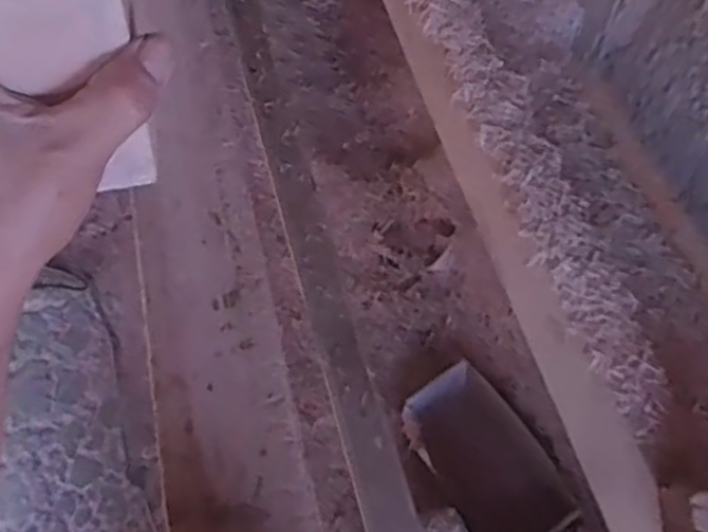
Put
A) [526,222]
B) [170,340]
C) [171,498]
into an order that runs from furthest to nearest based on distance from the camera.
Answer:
[526,222], [170,340], [171,498]

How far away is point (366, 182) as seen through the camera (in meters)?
1.686

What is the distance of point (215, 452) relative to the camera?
75.7cm

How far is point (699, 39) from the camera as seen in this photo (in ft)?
3.162

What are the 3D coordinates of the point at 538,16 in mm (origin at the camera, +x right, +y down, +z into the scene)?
(275, -383, 1161)

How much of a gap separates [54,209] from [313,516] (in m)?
0.520

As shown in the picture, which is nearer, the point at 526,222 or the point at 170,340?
the point at 170,340

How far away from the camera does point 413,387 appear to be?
1.503 metres

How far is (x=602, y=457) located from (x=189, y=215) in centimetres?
52.2

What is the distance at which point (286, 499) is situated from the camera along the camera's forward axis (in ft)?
2.438

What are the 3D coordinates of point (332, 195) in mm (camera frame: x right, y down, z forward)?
(-55, -161, 1675)

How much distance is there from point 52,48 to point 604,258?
0.725 m

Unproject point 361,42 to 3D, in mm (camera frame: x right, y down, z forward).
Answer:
(15, -574, 1909)

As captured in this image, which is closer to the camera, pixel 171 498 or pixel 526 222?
pixel 171 498

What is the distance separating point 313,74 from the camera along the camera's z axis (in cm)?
188.1

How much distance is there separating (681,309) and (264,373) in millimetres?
492

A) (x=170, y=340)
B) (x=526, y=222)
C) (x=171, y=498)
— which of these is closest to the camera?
(x=171, y=498)

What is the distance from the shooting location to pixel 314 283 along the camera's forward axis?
967 mm

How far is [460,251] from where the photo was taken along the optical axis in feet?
5.226

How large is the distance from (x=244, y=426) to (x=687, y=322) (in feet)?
1.717

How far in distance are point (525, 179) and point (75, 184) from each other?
0.715 metres

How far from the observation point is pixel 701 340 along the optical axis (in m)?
0.940
